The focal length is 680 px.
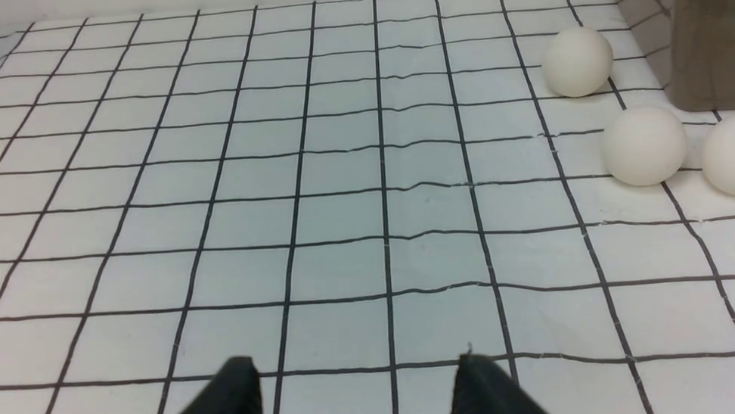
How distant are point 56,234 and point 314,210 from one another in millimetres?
136

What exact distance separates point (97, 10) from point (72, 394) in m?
0.359

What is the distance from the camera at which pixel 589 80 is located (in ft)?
1.319

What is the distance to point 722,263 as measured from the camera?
30.8 centimetres

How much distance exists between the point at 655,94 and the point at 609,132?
3.15 inches

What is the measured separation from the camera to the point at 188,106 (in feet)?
1.434

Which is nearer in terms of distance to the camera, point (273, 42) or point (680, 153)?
point (680, 153)

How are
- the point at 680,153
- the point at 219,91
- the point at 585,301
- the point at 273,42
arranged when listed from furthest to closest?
the point at 273,42, the point at 219,91, the point at 680,153, the point at 585,301

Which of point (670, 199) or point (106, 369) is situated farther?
point (670, 199)

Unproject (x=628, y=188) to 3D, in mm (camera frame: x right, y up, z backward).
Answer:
(130, 9, -350)

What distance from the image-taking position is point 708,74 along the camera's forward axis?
37.2 cm

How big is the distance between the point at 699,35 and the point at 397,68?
178 millimetres

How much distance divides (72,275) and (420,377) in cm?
17.9

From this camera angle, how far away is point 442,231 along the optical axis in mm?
336

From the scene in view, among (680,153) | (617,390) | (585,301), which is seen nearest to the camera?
(617,390)

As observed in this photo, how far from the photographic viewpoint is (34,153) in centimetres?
40.9

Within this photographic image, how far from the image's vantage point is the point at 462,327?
0.291 m

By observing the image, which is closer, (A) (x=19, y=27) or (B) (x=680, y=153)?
(B) (x=680, y=153)

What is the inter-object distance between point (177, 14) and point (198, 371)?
13.55 inches

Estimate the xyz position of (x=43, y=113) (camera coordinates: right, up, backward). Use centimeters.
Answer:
(-21.1, 6.1, -44.2)

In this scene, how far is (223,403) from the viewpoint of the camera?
0.094m

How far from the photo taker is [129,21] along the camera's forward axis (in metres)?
0.533

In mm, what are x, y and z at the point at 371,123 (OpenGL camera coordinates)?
(2, 50, -409)
